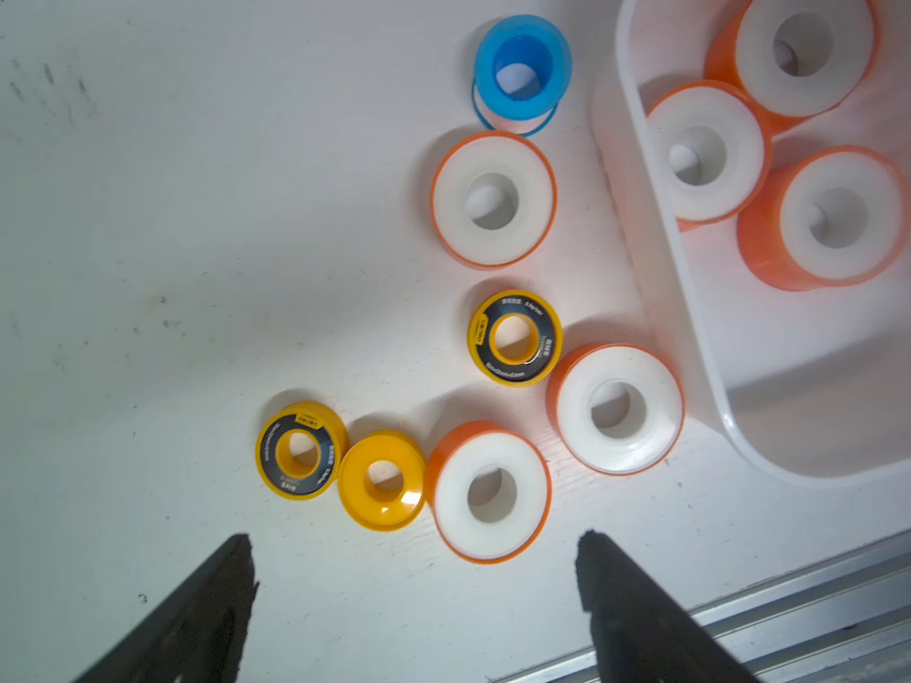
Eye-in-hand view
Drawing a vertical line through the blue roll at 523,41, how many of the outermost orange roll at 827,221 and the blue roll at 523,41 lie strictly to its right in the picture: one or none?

one

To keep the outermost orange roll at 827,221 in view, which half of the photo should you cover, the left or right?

left

